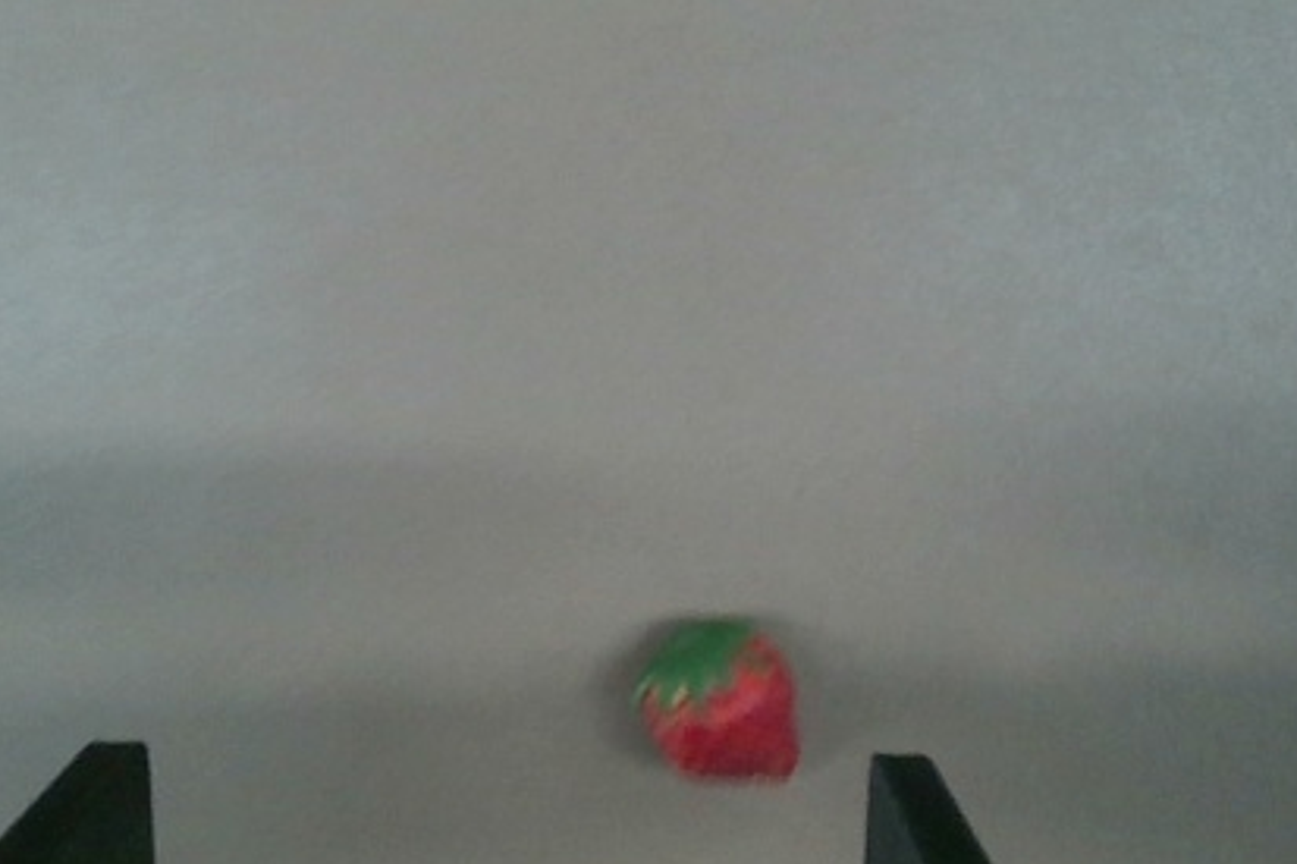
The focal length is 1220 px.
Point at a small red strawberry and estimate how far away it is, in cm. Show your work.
Position in the image: (714, 695)
Edges: (635, 699), (792, 699)
Size in pixels = 792 − 635 = 157 px
True size ≈ 3.1 cm
Distance from the camera = focal length × true size / size in pixels = 1220 × 3.1 / 157 = 24.1 cm
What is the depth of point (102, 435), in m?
0.28
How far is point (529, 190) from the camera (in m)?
0.27
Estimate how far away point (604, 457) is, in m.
0.26
